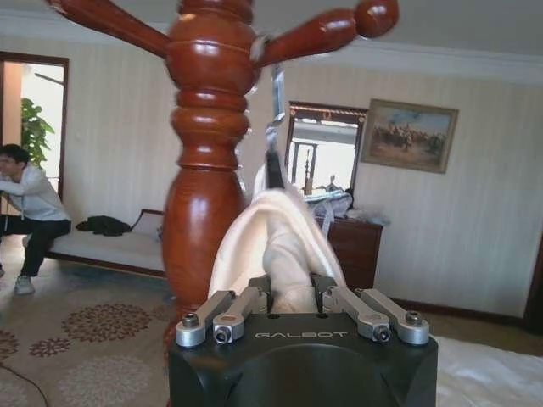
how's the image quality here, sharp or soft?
a bit soft and grainy

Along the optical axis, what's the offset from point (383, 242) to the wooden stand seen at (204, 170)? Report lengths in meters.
-3.02 m

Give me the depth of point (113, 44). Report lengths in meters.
3.43 m

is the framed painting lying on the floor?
no, it's on the wall

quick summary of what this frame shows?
A black gripper holds pale fabric next to a glossy reddish-brown wooden post, in a room with a seated person, a mirror and a framed painting.

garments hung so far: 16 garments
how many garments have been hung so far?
16 garments

